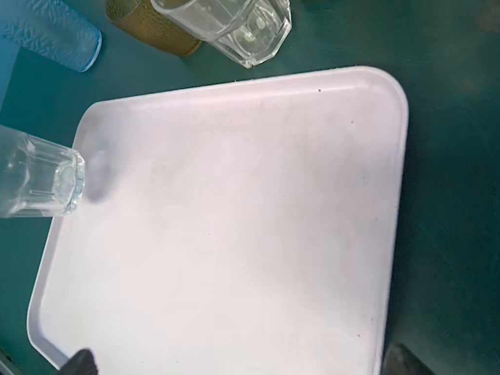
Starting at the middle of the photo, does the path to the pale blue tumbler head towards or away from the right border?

Away from

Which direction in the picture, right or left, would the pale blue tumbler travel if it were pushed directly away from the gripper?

Left

